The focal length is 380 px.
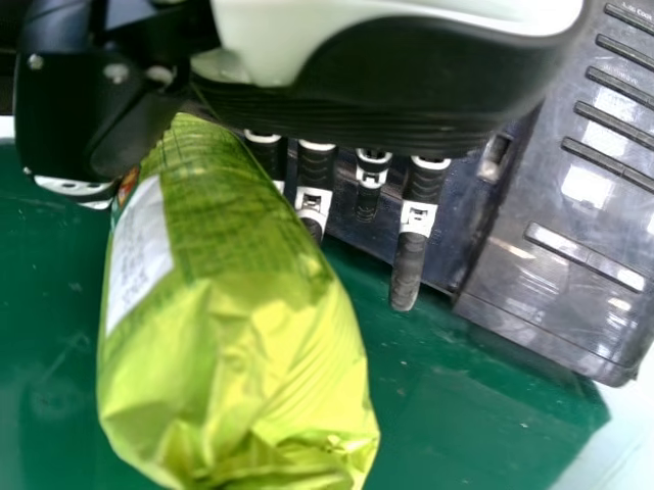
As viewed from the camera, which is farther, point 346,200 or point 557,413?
point 346,200

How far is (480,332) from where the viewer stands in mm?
195

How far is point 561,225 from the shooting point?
0.510ft

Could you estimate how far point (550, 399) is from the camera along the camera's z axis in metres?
0.152

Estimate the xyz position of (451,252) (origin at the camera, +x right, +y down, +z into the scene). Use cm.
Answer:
(5.3, 0.7, 20.3)

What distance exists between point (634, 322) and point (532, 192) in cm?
8.0

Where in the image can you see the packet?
(240, 338)

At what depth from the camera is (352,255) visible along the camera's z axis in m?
0.228

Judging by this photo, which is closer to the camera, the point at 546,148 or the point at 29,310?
the point at 29,310

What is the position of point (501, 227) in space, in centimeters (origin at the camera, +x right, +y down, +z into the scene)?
(6.6, -0.5, 16.5)

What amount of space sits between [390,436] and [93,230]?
14.4cm

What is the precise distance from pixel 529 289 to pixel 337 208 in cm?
11.6

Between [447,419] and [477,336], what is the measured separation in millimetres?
76

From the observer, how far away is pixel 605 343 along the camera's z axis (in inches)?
6.04

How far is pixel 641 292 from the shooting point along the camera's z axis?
0.145 m

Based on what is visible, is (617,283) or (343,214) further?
(343,214)

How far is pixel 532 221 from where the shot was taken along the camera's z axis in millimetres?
160

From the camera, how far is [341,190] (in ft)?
0.726
